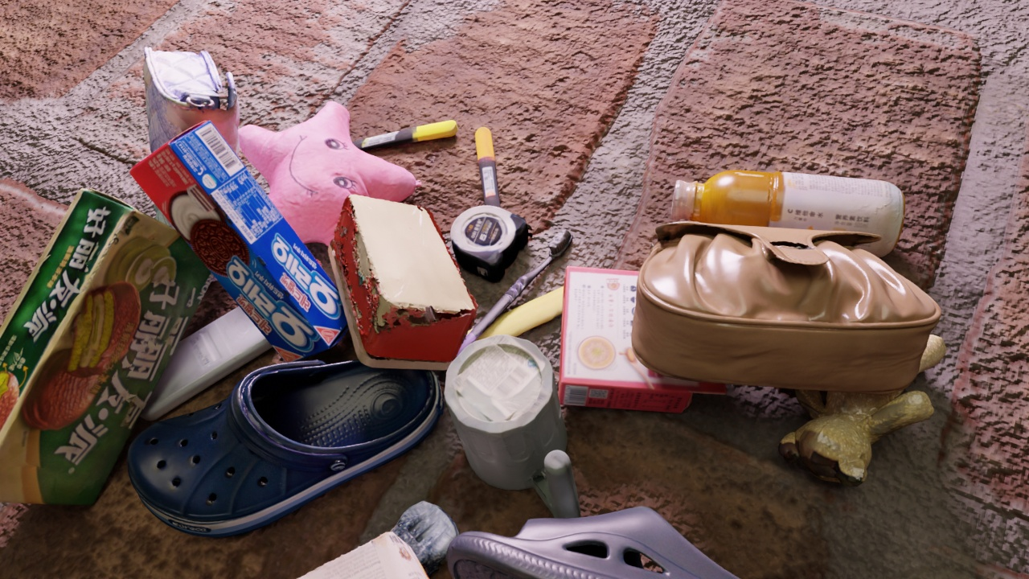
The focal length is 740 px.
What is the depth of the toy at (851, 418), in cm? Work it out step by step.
Edge pixels: (780, 453), (942, 339)
Physical size ≈ 14.9 cm
Size in the image = √((942 − 780)² + (453 − 339)²) = 198 px
Distance = focal length × physical size ÷ size in the image = 740 × 14.9 ÷ 198 = 55.7 cm
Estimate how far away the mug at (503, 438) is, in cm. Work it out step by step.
Edge pixels: (514, 336), (554, 516)
Physical size ≈ 13.6 cm
Size in the image = √((554 − 514)² + (516 − 336)²) = 184 px
Distance = focal length × physical size ÷ size in the image = 740 × 13.6 ÷ 184 = 54.7 cm
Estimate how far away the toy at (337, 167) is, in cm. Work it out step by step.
Edge pixels: (252, 124), (327, 245)
Physical size ≈ 14.3 cm
Size in the image = √((327 − 252)² + (245 − 124)²) = 142 px
Distance = focal length × physical size ÷ size in the image = 740 × 14.3 ÷ 142 = 74.5 cm
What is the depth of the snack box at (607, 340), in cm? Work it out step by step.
Edge pixels: (558, 387), (726, 387)
Physical size ≈ 13.8 cm
Size in the image = 726 − 558 = 168 px
Distance = focal length × physical size ÷ size in the image = 740 × 13.8 ÷ 168 = 60.8 cm
